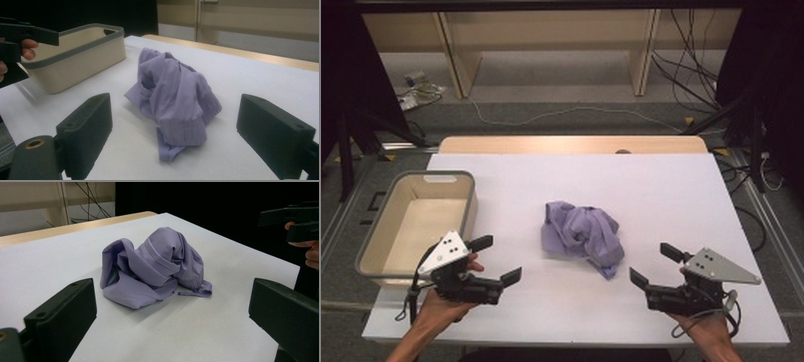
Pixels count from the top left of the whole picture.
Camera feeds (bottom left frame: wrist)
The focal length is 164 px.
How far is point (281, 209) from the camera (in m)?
0.27
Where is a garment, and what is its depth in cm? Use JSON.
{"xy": [154, 267], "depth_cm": 24.9}
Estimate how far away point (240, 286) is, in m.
0.36
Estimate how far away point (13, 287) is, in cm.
26.1
